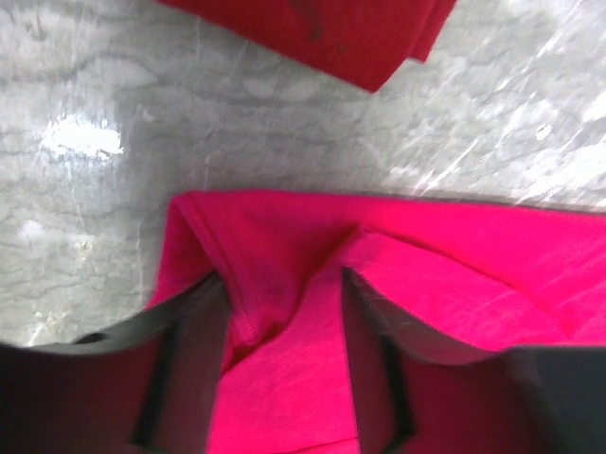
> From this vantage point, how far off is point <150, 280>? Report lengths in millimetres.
Somewhere near 148 mm.
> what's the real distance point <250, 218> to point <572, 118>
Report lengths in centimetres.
14.7 cm
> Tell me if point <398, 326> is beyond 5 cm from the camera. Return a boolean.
True
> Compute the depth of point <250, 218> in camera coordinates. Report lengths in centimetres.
That's 13.4 cm.
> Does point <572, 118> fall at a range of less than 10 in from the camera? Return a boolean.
True
